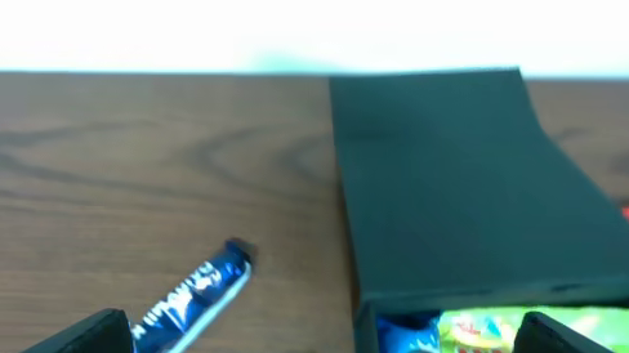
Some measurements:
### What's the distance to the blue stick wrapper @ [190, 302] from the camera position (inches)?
12.0 inches

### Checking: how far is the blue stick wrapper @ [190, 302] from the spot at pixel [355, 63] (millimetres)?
292 millimetres

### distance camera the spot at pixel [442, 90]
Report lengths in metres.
0.423 metres

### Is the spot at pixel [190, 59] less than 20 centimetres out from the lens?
No

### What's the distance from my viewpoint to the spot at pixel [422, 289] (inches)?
9.8 inches

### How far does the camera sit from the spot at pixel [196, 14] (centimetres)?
40.6 centimetres

